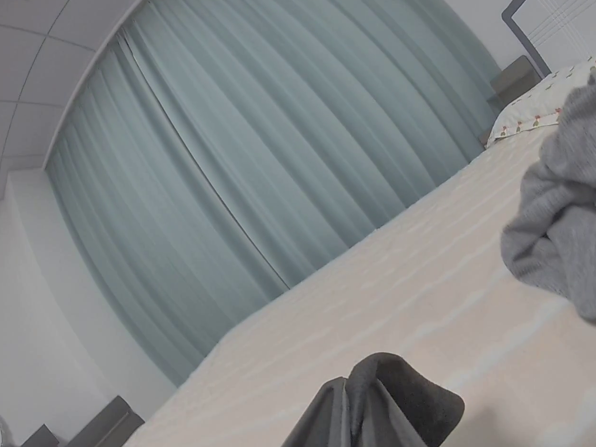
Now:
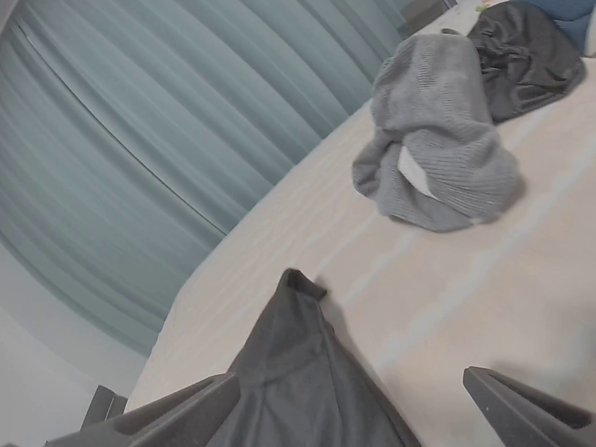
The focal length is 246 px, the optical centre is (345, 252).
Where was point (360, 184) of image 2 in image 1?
[515, 259]
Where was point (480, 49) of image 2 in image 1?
out of view
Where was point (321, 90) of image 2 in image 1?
[410, 156]
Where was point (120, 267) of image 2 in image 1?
[175, 292]
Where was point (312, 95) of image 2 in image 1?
[400, 159]
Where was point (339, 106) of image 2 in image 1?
[426, 174]
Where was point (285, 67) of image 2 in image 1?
[376, 128]
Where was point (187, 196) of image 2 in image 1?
[258, 240]
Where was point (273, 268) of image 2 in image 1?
[357, 357]
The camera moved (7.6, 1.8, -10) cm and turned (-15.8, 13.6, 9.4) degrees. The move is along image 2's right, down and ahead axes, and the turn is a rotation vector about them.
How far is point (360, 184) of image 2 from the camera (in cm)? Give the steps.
Same point in image 1: (515, 259)
Lens distortion: too large to triangulate
Depth ≈ 30.6 cm
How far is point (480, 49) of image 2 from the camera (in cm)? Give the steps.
Same point in image 1: out of view, so can't triangulate
Depth ≈ 20.5 cm
